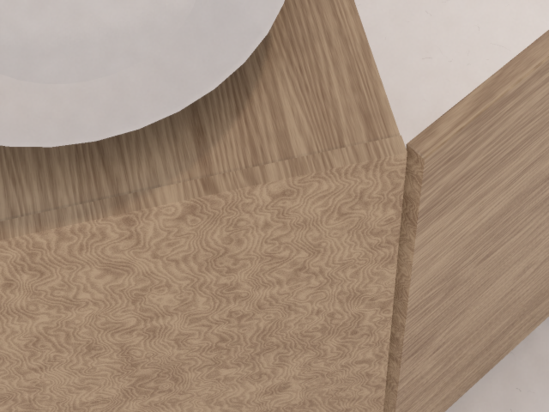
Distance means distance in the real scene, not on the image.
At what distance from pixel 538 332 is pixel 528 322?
0.05m

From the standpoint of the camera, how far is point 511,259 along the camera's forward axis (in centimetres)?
88.8

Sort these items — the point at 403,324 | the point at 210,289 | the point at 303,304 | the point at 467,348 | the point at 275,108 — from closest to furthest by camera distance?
the point at 275,108 < the point at 210,289 < the point at 303,304 < the point at 403,324 < the point at 467,348

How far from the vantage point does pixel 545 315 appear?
1.11 metres

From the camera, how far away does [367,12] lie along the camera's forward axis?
52.81 inches

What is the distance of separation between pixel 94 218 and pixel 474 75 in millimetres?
763

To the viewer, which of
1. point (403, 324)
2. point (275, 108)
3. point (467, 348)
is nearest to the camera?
point (275, 108)

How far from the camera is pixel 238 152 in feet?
2.06

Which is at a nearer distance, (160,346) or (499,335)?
(160,346)

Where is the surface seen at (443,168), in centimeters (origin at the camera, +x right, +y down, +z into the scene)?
(9.6, -2.1, 65.2)

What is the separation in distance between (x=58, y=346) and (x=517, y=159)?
31.5 centimetres

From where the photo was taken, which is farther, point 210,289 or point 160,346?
point 160,346

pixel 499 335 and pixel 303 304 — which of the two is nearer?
pixel 303 304

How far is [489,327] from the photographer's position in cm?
98.5

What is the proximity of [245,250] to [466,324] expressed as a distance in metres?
0.31

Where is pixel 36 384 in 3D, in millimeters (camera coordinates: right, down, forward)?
(-159, 119, 766)

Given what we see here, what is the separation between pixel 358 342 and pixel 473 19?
616 mm

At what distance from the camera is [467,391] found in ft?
3.60

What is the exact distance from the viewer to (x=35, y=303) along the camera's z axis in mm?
673

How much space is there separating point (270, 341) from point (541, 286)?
0.33 metres

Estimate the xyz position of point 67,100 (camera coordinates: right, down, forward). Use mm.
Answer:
(-116, -59, 642)

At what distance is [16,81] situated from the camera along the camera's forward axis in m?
0.66

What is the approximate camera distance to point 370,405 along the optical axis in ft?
3.09
